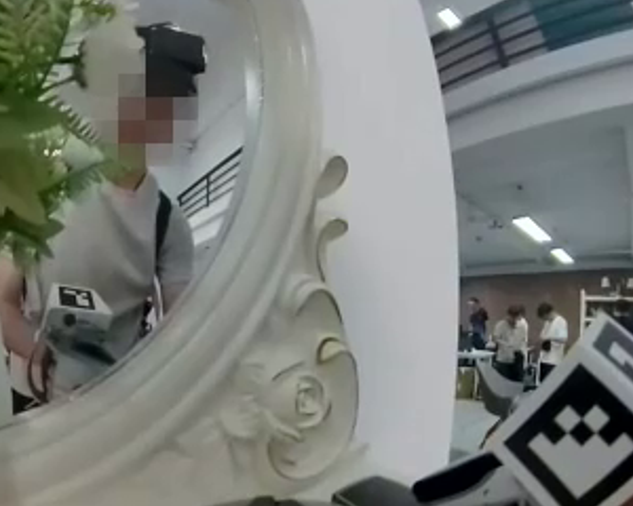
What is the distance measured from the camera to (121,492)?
0.14 m

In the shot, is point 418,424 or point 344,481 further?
point 418,424

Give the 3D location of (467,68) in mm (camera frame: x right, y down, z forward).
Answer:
(1327, -1676, 2702)

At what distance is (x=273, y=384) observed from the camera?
0.757 ft

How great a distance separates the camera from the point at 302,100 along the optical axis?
29.9 centimetres

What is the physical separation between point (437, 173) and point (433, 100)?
176 millimetres

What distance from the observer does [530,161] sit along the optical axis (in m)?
2.74

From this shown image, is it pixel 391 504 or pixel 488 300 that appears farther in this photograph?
pixel 488 300

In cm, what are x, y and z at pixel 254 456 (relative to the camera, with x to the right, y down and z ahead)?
(-4.7, 15.8, 21.1)

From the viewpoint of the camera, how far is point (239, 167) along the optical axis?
0.887ft

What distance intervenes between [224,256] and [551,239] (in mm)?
5747

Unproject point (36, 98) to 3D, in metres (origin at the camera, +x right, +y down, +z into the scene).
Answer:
(-0.108, -0.071, 0.101)

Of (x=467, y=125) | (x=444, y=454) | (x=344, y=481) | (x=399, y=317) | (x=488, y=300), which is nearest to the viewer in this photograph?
(x=344, y=481)

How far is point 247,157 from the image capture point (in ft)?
0.90

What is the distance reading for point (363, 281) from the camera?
34.4 centimetres

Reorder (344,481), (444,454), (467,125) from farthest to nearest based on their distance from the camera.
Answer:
(467,125), (444,454), (344,481)

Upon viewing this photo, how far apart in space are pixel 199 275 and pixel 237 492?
0.573ft

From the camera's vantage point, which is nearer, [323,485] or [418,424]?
[323,485]

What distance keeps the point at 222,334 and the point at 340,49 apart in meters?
0.37

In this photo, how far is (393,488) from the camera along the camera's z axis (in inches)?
8.88

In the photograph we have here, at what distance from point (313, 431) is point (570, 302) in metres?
5.95

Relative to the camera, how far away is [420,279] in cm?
45.6

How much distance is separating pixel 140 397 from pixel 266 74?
0.977 ft
